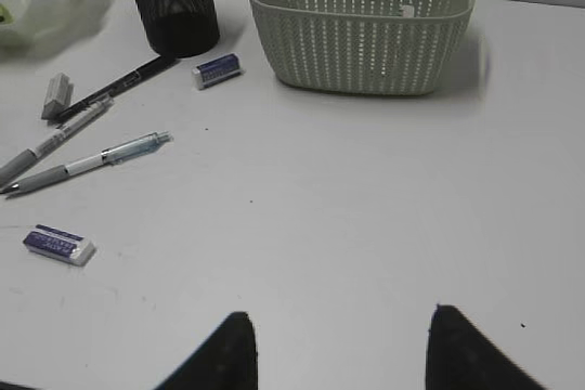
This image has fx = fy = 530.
### Robot, is the basket near (362, 44) under 200 mm from your finger tips? Return a boolean.
False

